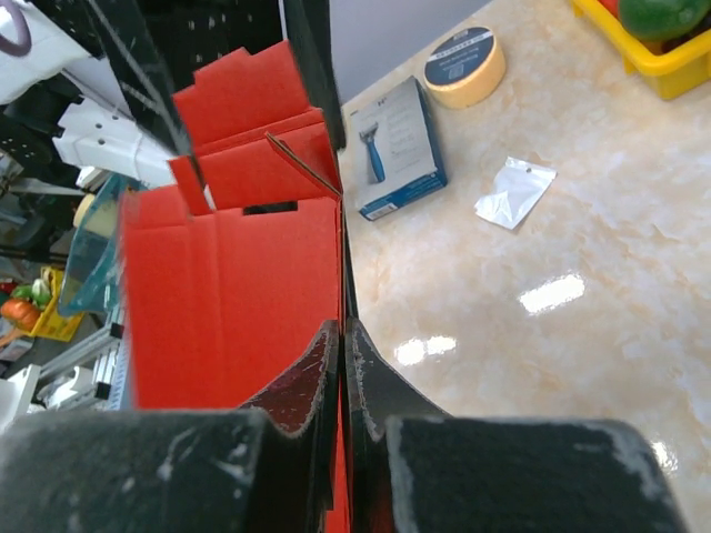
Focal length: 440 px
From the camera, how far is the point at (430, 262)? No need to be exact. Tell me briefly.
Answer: Maybe 49 centimetres.
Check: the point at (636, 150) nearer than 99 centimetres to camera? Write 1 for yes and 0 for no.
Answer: 1
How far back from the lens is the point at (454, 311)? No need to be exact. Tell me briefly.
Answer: The point at (454, 311) sits about 45 centimetres away.
